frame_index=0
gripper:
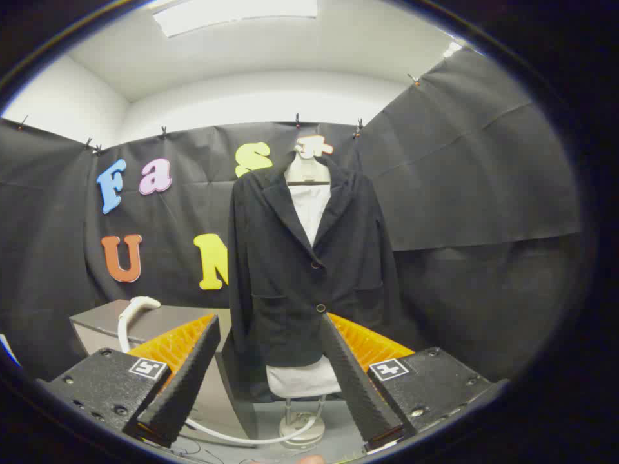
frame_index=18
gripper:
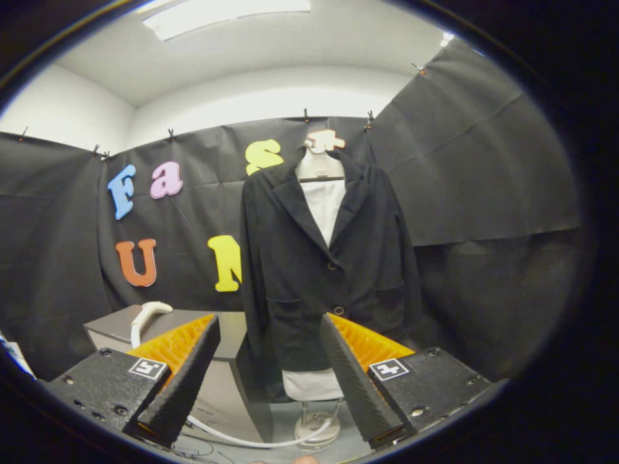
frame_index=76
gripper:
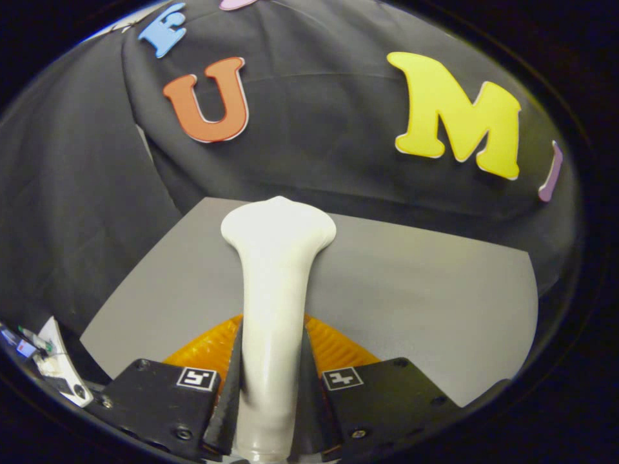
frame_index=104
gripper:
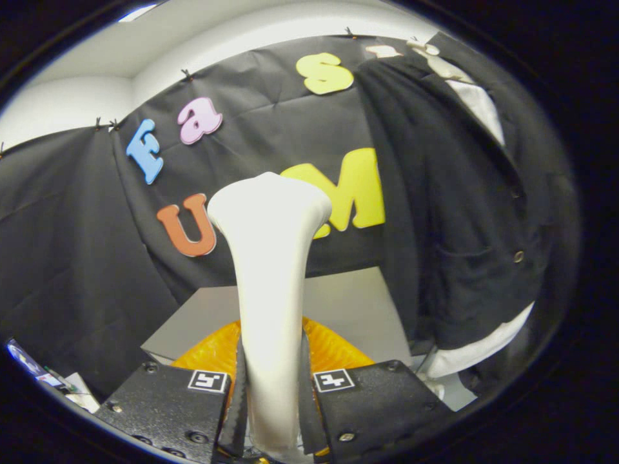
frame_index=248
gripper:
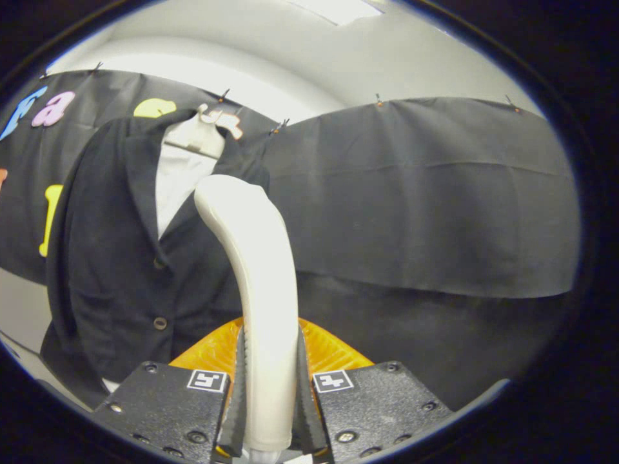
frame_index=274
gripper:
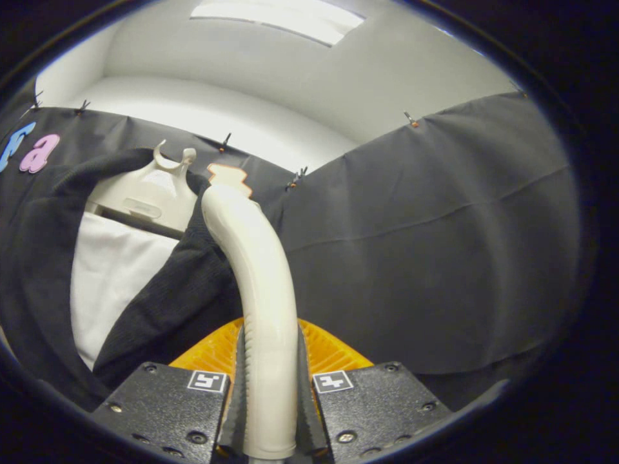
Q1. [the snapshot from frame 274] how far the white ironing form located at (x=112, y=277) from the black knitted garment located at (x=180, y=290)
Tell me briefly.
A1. It's about 7.3 centimeters.

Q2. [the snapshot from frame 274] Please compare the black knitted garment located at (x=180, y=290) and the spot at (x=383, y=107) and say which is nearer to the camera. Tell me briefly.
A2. The black knitted garment located at (x=180, y=290), it seems.

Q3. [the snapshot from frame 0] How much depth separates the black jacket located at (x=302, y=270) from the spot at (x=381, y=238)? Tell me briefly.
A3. 7.2 centimeters behind.

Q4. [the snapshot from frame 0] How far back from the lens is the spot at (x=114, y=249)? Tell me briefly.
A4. Approximately 75.8 centimeters.

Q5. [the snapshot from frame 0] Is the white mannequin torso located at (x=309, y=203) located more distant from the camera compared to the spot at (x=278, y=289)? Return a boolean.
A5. True

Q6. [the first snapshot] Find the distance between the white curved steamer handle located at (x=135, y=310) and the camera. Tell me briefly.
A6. 42.7 centimeters or so.

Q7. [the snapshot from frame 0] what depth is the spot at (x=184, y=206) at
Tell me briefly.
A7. About 87.9 centimeters.

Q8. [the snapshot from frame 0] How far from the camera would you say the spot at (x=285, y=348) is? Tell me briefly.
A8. Around 41.8 centimeters.

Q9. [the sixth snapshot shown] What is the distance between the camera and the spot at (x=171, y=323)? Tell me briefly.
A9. I'd say 13.1 centimeters.

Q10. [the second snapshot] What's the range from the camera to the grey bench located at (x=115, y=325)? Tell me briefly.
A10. 34.4 centimeters or so.

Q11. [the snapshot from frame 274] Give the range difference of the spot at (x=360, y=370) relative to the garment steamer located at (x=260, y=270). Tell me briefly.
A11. Approximately -5.0 centimeters.

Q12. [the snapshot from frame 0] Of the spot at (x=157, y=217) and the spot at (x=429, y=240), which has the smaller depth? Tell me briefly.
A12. I'd say the spot at (x=429, y=240).

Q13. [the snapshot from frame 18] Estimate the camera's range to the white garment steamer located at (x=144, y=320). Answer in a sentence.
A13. The camera is 39.9 centimeters from the white garment steamer located at (x=144, y=320).

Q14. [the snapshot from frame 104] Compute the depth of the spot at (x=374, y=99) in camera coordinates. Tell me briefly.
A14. Looks like 23.5 centimeters.

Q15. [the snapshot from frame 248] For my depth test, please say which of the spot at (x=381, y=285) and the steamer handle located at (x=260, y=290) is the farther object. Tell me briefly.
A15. The spot at (x=381, y=285), it's more distant.

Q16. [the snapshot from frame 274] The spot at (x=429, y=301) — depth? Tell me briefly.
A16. Close to 28.7 centimeters.

